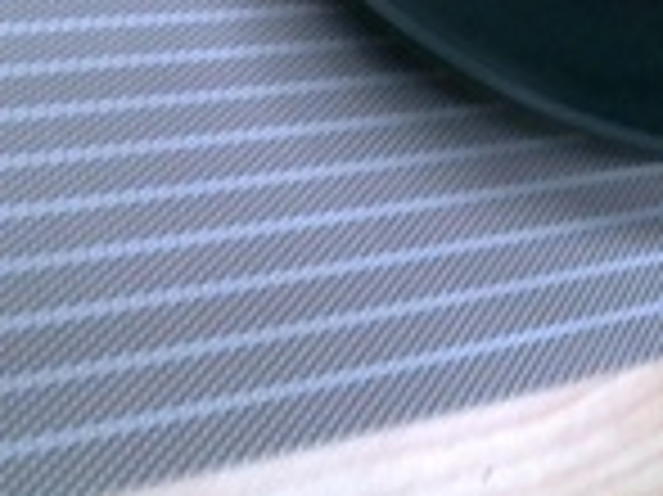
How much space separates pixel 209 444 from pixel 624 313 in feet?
0.354

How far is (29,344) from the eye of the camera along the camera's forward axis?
196 mm

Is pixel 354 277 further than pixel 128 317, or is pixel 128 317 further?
pixel 354 277

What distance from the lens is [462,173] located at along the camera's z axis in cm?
24.9

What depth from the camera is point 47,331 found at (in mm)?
199

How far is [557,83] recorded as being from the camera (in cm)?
26.1

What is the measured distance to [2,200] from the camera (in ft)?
0.686

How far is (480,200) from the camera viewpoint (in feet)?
0.807

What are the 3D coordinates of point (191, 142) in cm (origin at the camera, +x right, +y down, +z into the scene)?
(-3.3, -2.5, 23.0)

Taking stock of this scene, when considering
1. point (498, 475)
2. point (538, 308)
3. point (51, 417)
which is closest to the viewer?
point (51, 417)

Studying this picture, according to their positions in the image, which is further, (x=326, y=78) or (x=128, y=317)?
(x=326, y=78)

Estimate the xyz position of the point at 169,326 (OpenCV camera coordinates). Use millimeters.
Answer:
(-34, 16, 206)

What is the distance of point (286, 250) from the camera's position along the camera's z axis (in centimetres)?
22.4

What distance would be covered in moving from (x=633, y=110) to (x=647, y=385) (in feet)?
0.241

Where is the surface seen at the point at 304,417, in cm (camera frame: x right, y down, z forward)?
(-0.6, 3.5, 20.6)

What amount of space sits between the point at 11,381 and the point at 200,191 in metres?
0.060

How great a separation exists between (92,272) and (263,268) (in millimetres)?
37

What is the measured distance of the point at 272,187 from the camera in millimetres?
231

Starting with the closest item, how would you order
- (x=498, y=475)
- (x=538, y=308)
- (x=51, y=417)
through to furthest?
(x=51, y=417), (x=498, y=475), (x=538, y=308)

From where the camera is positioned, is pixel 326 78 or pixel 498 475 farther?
pixel 326 78

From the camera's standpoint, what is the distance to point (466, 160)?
0.825ft

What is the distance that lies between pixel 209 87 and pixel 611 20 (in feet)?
0.414
